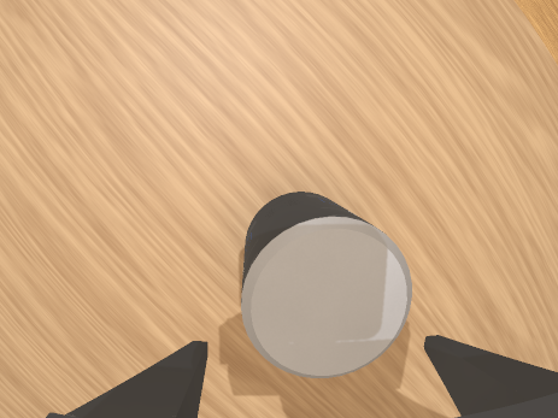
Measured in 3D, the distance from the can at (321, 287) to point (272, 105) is 14 cm.
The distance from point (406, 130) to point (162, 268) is 20 cm.
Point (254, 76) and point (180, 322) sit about 18 cm from each other.
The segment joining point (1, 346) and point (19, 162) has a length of 16 cm.
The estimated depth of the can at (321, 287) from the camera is 15 cm.
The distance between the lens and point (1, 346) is 26 cm.
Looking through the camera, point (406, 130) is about 26 cm away.
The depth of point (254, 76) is 24 cm.
